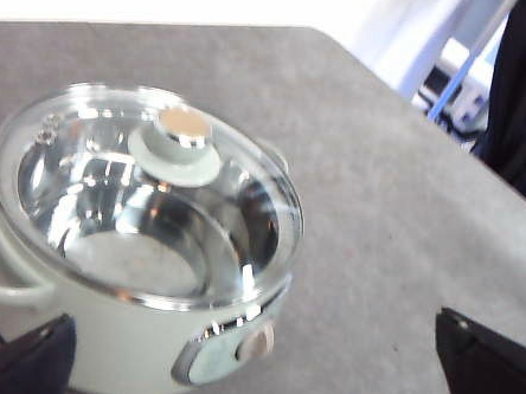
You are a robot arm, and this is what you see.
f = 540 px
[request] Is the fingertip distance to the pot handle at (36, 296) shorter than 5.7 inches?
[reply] no
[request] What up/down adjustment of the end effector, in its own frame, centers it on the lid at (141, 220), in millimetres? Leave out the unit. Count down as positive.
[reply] 117
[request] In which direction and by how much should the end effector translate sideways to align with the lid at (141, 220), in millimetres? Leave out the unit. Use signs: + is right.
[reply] -115
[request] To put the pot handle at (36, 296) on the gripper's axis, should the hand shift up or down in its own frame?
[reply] down
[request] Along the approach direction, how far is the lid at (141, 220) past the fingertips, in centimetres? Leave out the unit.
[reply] 39.0
